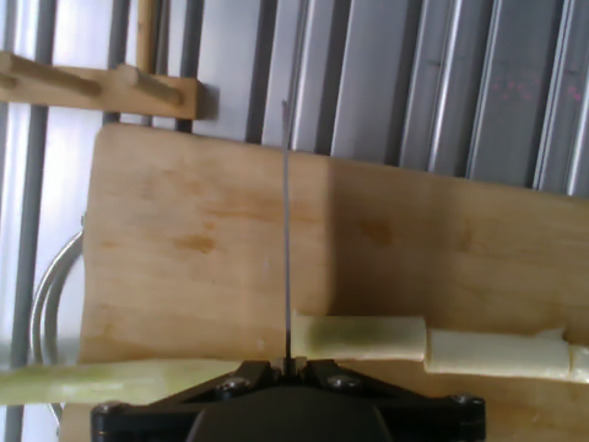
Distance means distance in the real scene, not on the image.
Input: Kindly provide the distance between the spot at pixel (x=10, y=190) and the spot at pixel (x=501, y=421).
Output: 30 cm
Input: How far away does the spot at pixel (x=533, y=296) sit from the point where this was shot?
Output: 30 cm
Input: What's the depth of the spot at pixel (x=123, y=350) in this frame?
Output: 31 cm
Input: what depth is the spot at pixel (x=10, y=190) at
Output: 31 cm
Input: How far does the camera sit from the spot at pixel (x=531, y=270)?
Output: 30 cm
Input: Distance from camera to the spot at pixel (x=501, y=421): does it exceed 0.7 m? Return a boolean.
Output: false
